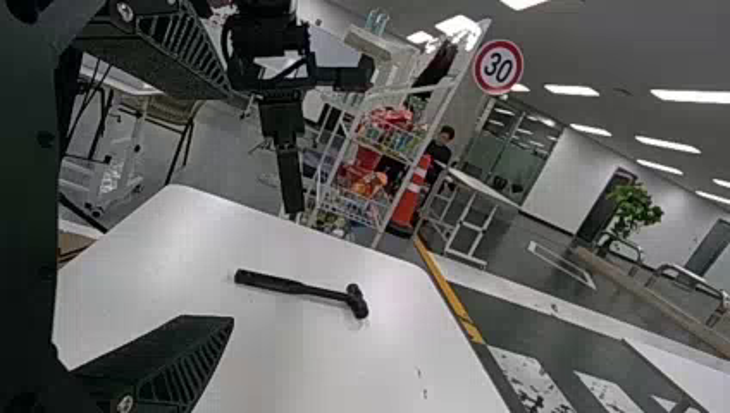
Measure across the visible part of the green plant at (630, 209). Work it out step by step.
Physical size ≈ 77.1 cm
Opposite edges: (618, 185), (639, 227)
Size in the image = √((639 - 618)² + (227 - 185)²) = 47 px
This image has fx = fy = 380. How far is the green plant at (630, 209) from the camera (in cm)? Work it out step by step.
Distance = focal length · physical size / size in the image = 380 · 77.1 / 47 = 623.4 cm
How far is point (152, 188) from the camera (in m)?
2.457
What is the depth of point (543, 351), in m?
2.522
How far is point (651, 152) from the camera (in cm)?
575.2
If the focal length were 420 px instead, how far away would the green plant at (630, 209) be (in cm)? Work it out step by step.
Distance = focal length · physical size / size in the image = 420 · 77.1 / 47 = 689.0 cm
